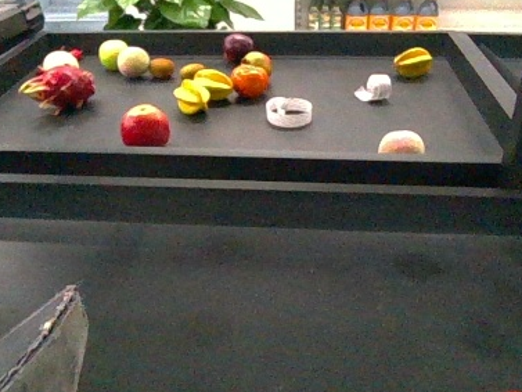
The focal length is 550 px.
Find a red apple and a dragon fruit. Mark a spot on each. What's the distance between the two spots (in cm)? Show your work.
Red apple: at (146, 121), depth ~ 104.3 cm
Dragon fruit: at (63, 89), depth ~ 118.6 cm
Offset across the image ~ 22.4 cm
Depth offset = 118.6 - 104.3 = 14.3 cm
Total distance = sqrt(offset across the image**2 + depth offset**2) = sqrt(22.4**2 + 14.3**2) = 26.6 cm
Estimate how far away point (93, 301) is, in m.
0.708
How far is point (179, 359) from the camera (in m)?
0.626
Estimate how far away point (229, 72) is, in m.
1.414
